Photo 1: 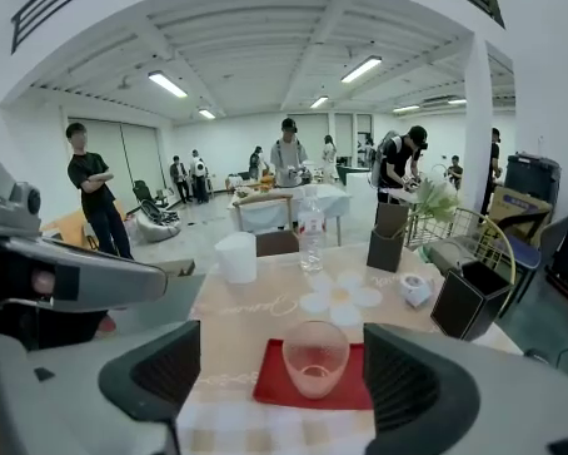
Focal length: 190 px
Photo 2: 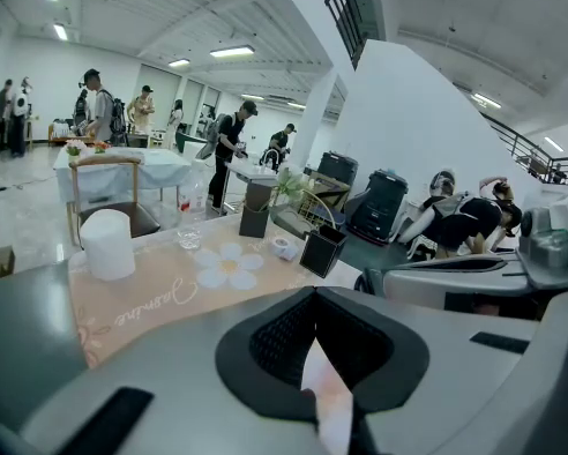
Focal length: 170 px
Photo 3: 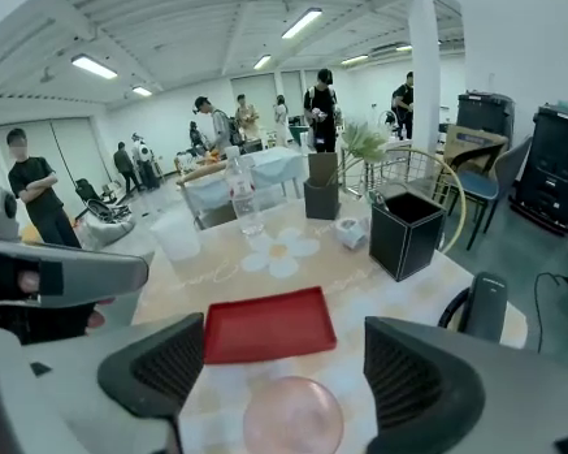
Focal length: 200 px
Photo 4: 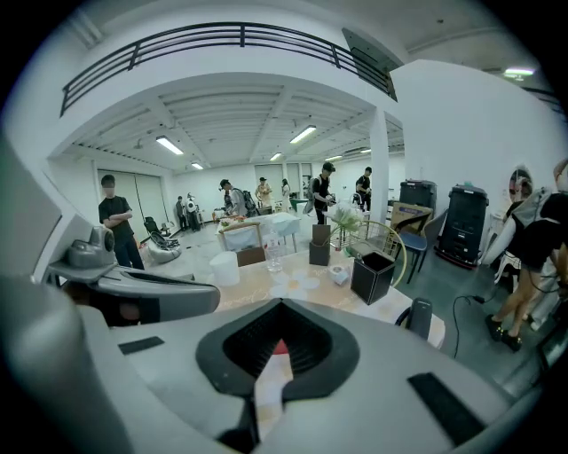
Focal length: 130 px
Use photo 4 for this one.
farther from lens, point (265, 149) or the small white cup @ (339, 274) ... point (265, 149)
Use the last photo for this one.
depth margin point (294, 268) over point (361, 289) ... 20.7 centimetres
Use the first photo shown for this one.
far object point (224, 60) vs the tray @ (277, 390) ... point (224, 60)
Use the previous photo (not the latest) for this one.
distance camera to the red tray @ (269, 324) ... 28.3 centimetres
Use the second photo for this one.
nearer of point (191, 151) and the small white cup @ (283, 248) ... the small white cup @ (283, 248)
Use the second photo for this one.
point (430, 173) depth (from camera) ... 223.5 centimetres
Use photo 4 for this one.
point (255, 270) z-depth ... 55.9 centimetres
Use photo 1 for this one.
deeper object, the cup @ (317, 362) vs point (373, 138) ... point (373, 138)
